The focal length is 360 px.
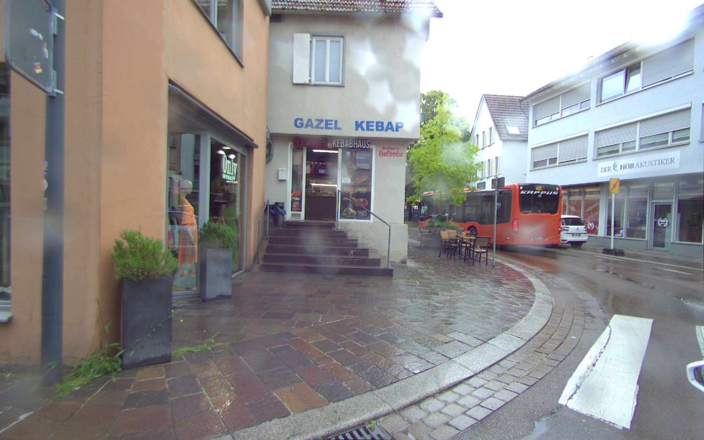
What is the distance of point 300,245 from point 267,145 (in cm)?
337

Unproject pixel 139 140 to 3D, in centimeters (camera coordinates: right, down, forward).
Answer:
(-233, -85, 390)

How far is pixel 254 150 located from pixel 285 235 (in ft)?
7.05

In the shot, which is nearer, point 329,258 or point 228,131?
point 228,131

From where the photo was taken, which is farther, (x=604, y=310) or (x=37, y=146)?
(x=604, y=310)

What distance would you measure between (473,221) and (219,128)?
1519cm

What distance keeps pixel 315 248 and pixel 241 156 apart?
266 centimetres

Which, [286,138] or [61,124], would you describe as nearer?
[61,124]

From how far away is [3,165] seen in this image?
3.16m

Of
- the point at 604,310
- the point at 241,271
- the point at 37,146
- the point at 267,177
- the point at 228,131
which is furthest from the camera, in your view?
the point at 604,310

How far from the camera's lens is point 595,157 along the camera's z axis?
61.8 feet

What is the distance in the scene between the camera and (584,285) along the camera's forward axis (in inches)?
333

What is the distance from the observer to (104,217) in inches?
132

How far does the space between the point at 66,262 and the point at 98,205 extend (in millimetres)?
556

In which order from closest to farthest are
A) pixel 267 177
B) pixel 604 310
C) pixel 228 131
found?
pixel 228 131, pixel 267 177, pixel 604 310

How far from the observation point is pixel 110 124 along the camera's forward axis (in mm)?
3387

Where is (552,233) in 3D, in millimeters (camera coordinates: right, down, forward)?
(8819, 460, 16072)

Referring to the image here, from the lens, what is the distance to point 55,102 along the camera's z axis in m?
3.18

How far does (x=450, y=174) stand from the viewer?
53.0 feet

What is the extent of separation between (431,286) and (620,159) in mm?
15741

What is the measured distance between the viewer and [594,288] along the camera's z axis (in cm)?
799

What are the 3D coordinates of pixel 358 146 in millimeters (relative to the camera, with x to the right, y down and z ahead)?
(113, -2118, 10388)

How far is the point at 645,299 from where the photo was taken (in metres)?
7.06
